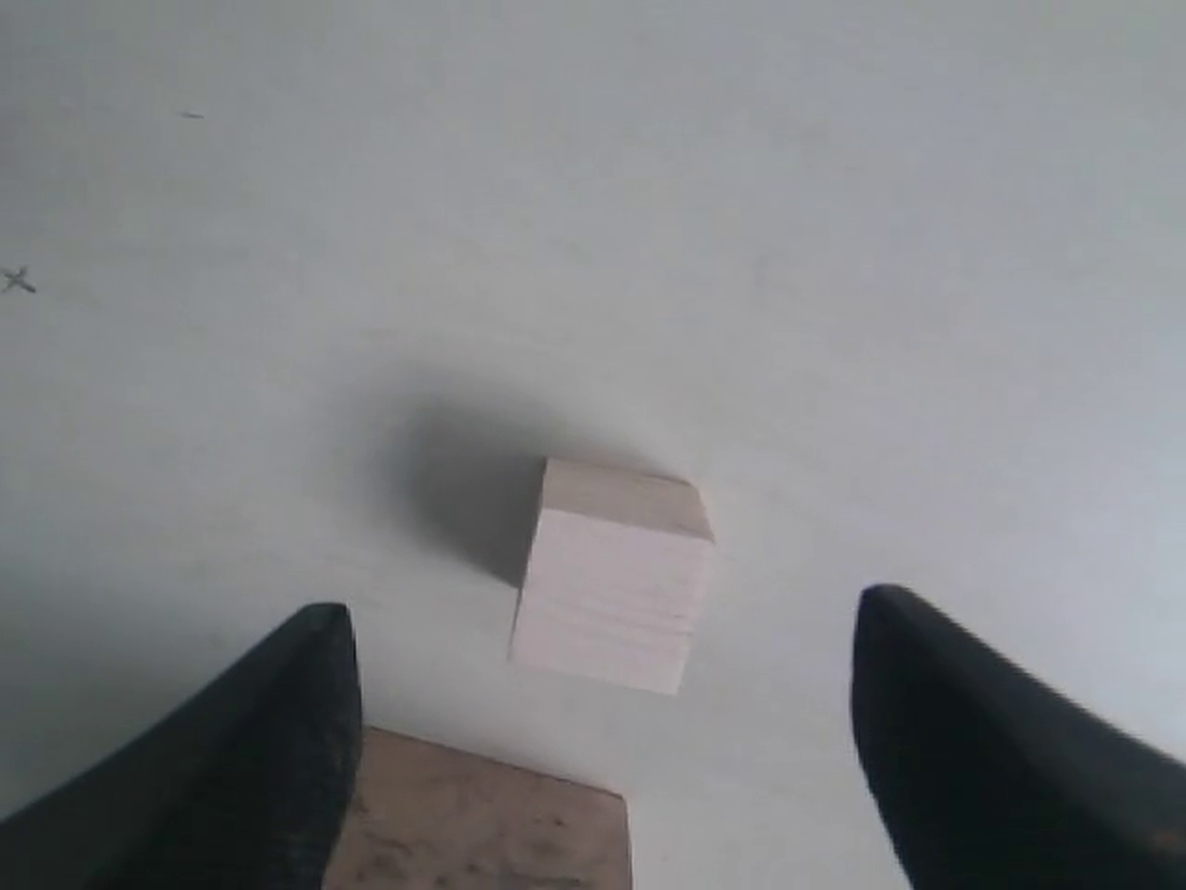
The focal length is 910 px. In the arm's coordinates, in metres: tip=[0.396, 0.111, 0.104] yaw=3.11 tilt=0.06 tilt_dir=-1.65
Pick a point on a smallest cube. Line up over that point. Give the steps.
Smallest cube: pixel (616, 583)
Where the gripper would land: (588, 397)
Error right in the picture ~ 0.007 m
Error up in the picture ~ -0.031 m
Picture right, in the arm's axes = (cos(yaw), sin(yaw)) = (cos(3.11), sin(3.11)) = (-1.000, 0.032)
Picture up, in the arm's axes = (-sin(yaw), cos(yaw)) = (-0.032, -1.000)
Move = error right * picture right + error up * picture up = 0.007 * (-1.000, 0.032) + (-0.031) * (-0.032, -1.000) = (-0.006, 0.031) m
Goal = tip + move = (0.396, 0.111) + (-0.006, 0.031) = (0.390, 0.142) m
Length of the move = sqrt((-0.006)**2 + 0.031**2) = 0.032 m
Lined up already (within 0.02 m)? 0.032 >= 0.02, so no
